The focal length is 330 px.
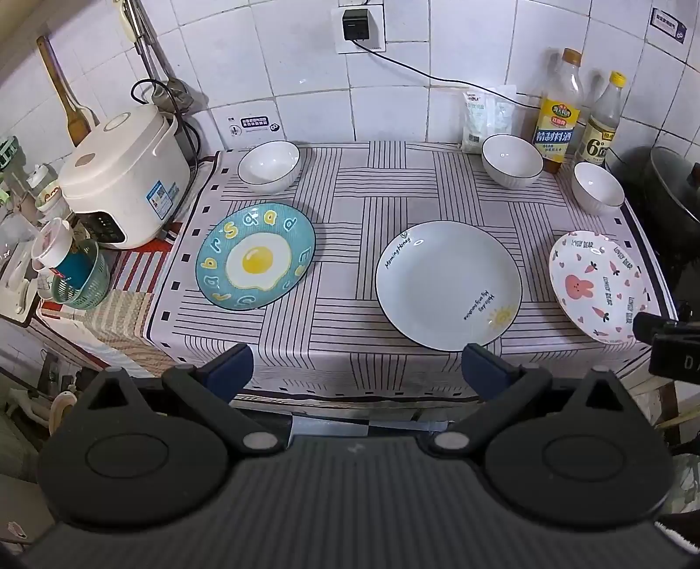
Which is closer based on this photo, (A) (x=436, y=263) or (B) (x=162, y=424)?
(B) (x=162, y=424)

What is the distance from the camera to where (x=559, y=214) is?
49.5 centimetres

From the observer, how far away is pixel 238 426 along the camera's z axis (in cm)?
6.5

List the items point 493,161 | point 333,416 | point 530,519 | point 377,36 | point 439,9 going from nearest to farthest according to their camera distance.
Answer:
1. point 530,519
2. point 439,9
3. point 377,36
4. point 493,161
5. point 333,416

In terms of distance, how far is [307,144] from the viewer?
25.35 inches

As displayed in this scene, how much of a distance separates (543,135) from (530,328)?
0.37 m

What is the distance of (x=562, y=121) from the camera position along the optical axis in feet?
1.49

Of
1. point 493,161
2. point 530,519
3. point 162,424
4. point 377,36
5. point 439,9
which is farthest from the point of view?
point 493,161

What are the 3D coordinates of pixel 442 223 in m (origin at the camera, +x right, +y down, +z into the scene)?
(0.134, -0.078, 0.471)

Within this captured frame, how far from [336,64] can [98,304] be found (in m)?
0.62

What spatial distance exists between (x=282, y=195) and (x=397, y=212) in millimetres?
206

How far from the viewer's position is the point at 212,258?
48.8cm

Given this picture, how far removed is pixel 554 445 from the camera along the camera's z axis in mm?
52

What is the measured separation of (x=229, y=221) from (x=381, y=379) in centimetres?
35.3

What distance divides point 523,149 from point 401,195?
0.848 feet

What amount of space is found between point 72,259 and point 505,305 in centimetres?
72.8

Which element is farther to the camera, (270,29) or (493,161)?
(493,161)

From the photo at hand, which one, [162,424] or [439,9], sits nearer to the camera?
[162,424]

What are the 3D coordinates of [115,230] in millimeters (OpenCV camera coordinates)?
(-420, -83, 466)

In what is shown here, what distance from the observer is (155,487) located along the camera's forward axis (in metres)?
0.04

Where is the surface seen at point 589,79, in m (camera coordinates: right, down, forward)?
(0.461, -0.383, 0.422)

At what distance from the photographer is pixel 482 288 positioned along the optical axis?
1.421 ft

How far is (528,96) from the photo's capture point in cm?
49.5
